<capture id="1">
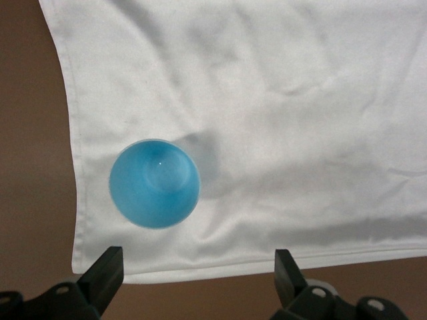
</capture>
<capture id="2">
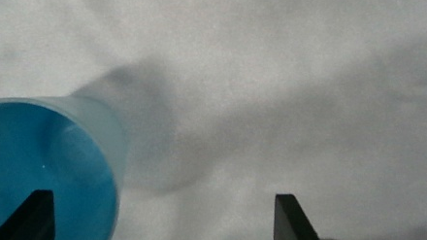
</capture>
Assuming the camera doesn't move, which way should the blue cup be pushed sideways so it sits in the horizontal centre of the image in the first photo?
right
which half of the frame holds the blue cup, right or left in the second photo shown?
left
